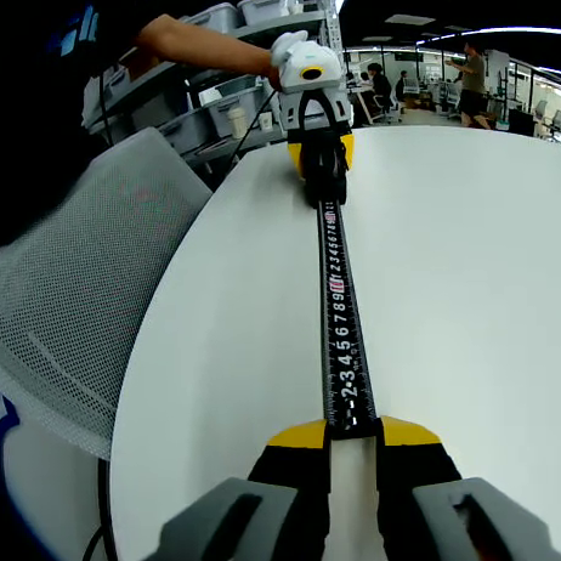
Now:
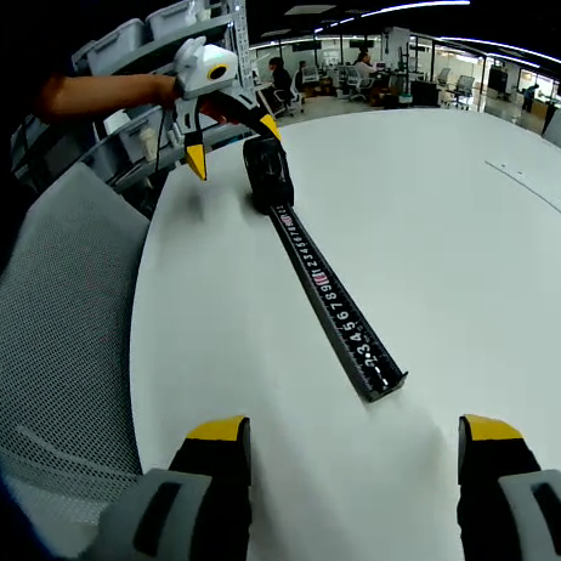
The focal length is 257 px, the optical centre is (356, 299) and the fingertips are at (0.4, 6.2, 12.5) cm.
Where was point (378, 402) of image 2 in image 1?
[339, 442]
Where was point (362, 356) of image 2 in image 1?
[342, 383]
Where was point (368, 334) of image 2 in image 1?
[359, 361]
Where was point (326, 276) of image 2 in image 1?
[343, 284]
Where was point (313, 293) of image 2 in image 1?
[323, 298]
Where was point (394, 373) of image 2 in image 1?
[367, 415]
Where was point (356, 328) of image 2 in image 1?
[349, 350]
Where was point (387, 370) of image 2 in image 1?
[362, 409]
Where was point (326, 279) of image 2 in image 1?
[342, 288]
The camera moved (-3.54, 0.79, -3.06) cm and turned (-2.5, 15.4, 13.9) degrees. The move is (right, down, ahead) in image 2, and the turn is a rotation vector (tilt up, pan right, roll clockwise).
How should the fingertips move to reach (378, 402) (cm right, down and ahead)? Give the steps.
In image 1: (339, 442)
Lens distortion: large, but it has little effect on this depth
With the camera's turn undone = (339, 442) rotated by (2.5, -15.4, -13.9) degrees = (304, 441)
Disparity in x = 304 - 378 = -74 px
Pixels from centre = 304 - 356 = -52 px
Depth = (focal length * move right - pixels from centre * move ahead) / disparity = (257 * (-3.54) - (-52) * (-3.06)) / (-74) = (-909.78 - 159.12) / (-74) = -1068.9 / (-74) = 14.4 cm
Right of the camera: about 1.3 cm
Down from the camera: about 6.2 cm
Offset = (right, down, depth) - fingertips = (1.3, 6.2, 14.4) - (0.4, 6.2, 12.5) = (0.9, 0.0, 1.9) cm
If I closed now, would that point be between the fingertips? no
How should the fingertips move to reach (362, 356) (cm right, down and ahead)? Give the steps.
In image 1: (342, 383)
Lens distortion: small
With the camera's turn undone = (342, 383) rotated by (2.5, -15.4, -13.9) degrees = (292, 383)
Disparity in x = 292 - 362 = -70 px
Pixels from centre = 292 - 356 = -64 px
Depth = (focal length * move right - pixels from centre * move ahead) / disparity = (257 * (-3.54) - (-64) * (-3.06)) / (-70) = (-909.78 - 195.84) / (-70) = -1105.62 / (-70) = 15.8 cm
Right of the camera = (x - centre x) * depth / focal length = (362 - 356) * 15.8 / 257 = 0.4 cm
Down from the camera = (y - centre y) * depth / focal length = (356 - 299) * 15.8 / 257 = 3.5 cm
Offset = (right, down, depth) - fingertips = (0.4, 3.5, 15.8) - (0.4, 6.2, 12.5) = (0.0, -2.7, 3.3) cm
If I closed now, would that point be between the fingertips? no
